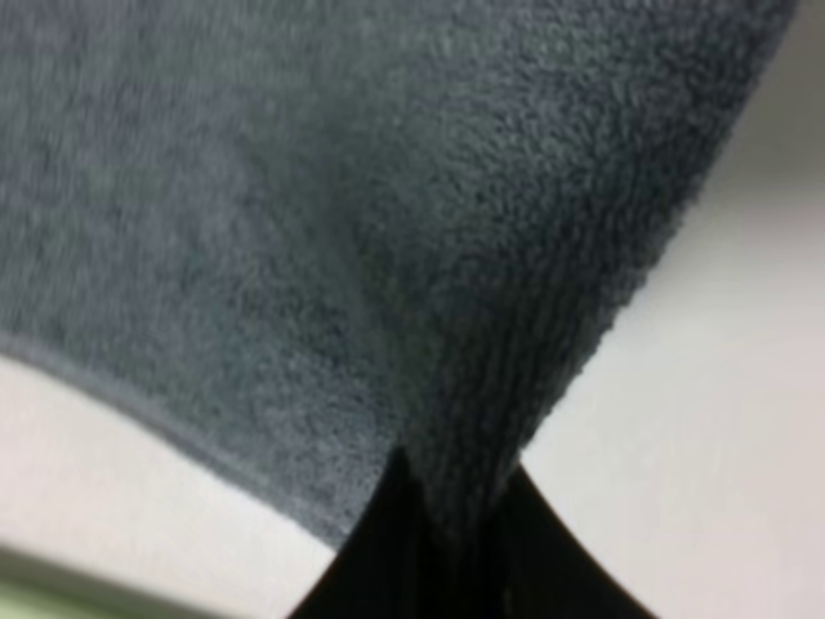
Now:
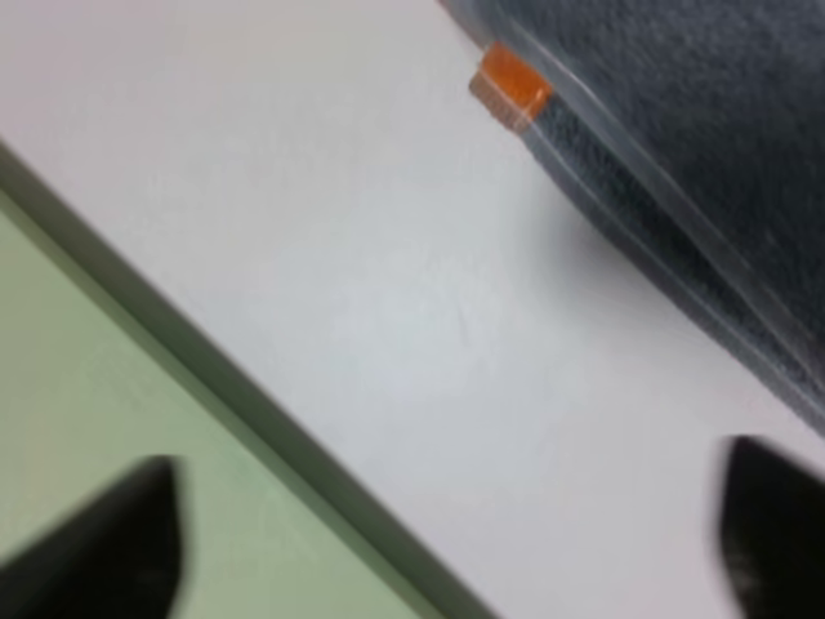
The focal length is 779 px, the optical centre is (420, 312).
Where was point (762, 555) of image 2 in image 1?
on the gripper
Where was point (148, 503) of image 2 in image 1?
on the gripper
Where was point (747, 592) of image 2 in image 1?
on the gripper
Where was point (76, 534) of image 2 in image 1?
on the gripper
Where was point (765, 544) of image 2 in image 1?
on the gripper
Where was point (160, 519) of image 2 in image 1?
on the gripper
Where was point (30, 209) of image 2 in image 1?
out of view
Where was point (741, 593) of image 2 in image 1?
on the gripper
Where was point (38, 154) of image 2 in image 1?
out of view
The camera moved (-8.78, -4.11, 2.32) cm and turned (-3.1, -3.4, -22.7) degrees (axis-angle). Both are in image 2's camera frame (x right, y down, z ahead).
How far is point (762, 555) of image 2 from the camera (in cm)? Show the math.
In image 1: it moves with the camera, so can't triangulate
Depth by eye ≈ 11.1 cm
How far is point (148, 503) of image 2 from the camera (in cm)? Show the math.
In image 1: it moves with the camera, so can't triangulate
Depth by eye ≈ 11.1 cm
